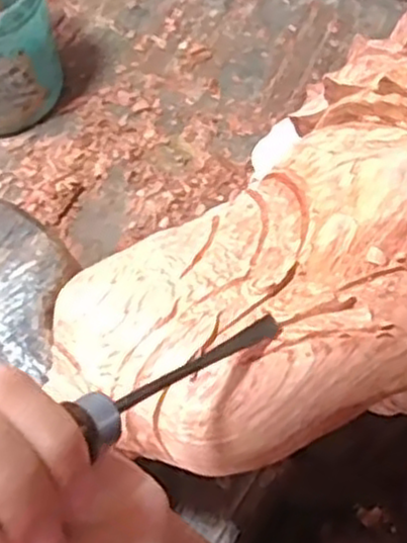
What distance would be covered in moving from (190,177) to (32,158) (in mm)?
122

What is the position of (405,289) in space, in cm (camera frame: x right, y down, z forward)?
(7.3, 0.6, 26.3)

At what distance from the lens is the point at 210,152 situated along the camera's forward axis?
56.3 cm

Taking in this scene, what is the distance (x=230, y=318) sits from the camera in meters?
0.254

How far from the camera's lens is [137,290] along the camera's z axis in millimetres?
275

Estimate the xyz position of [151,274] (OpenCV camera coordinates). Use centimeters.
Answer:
(-1.9, 0.1, 28.0)

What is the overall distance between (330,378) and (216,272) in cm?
6.0

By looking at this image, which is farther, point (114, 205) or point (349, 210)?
point (114, 205)

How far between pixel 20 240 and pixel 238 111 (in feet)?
0.906

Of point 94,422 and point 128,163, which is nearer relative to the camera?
point 94,422

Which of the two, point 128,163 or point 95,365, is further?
point 128,163

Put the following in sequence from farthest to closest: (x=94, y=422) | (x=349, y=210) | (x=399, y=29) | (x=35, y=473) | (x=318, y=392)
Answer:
(x=399, y=29) → (x=349, y=210) → (x=318, y=392) → (x=94, y=422) → (x=35, y=473)

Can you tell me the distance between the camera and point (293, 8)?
0.621 meters

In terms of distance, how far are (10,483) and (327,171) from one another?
19.6cm

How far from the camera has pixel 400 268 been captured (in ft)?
0.877

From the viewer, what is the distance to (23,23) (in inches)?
18.86

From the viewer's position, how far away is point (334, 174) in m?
0.302

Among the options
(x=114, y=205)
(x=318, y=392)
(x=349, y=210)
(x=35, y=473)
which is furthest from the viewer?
(x=114, y=205)

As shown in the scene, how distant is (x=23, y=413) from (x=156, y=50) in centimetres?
49.1

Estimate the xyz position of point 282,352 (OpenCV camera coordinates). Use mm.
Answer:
(26, 26, 244)

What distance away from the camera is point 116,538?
7.15 inches

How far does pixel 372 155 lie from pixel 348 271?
0.062m

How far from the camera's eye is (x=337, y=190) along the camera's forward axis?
29.3 centimetres
